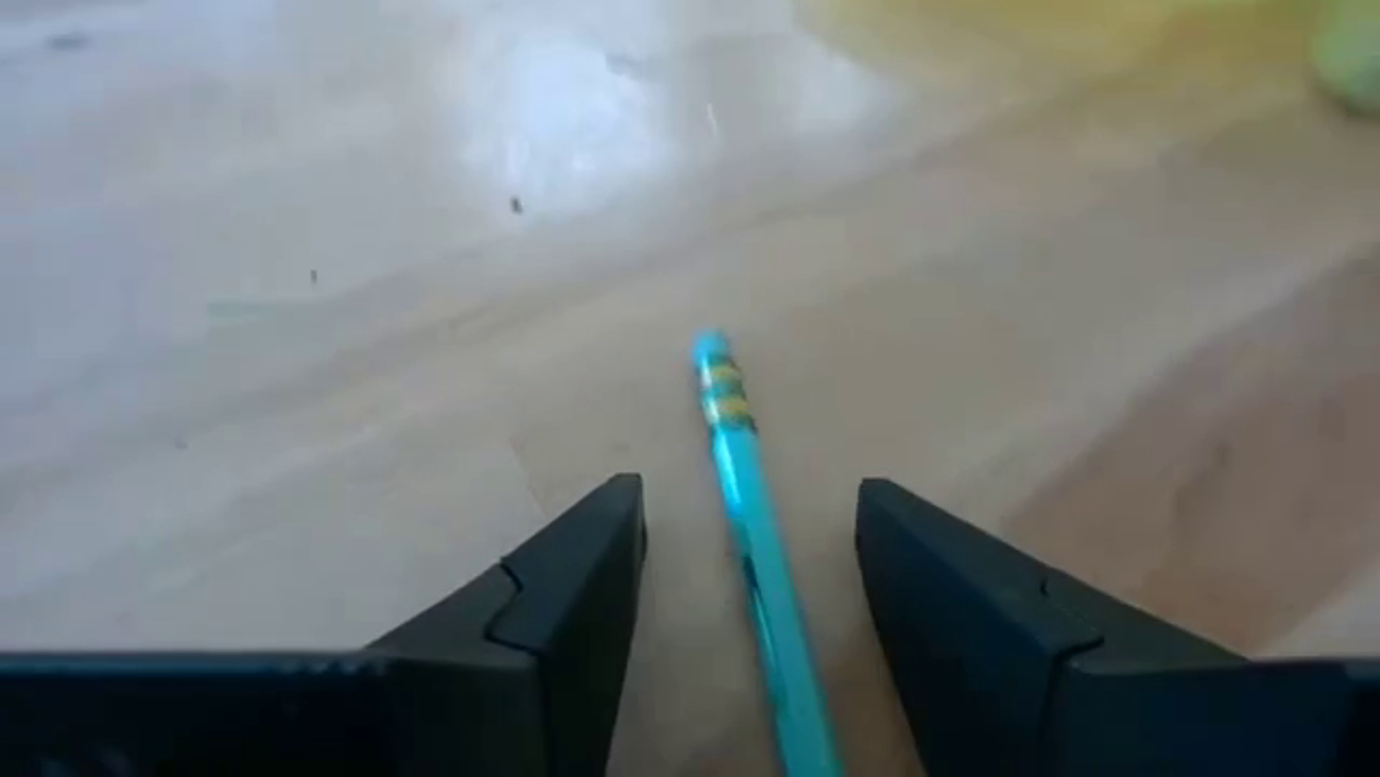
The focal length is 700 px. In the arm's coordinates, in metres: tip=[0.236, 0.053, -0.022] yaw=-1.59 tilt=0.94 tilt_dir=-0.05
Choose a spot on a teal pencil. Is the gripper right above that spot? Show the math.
Teal pencil: pixel (734, 432)
Spot straight below the gripper: (759, 516)
Error right in the image ≈ -0.004 m
Error up in the image ≈ 0.009 m
Image right, in the arm's axes = (cos(yaw), sin(yaw)) = (cos(-1.59), sin(-1.59)) = (-0.019, -1.000)
Image up, in the arm's axes = (-sin(yaw), cos(yaw)) = (1.000, -0.019)
Move = error right × image right + error up × image up = -0.004 × (-0.019, -1.000) + 0.009 × (1.000, -0.019) = (0.009, 0.004) m
Target = tip + move = (0.236, 0.053) + (0.009, 0.004) = (0.245, 0.057) m
Distance to move = √(0.009² + 0.004²) = 0.010 m
Lined up (within 0.02 m)? 0.010 < 0.02, so yes
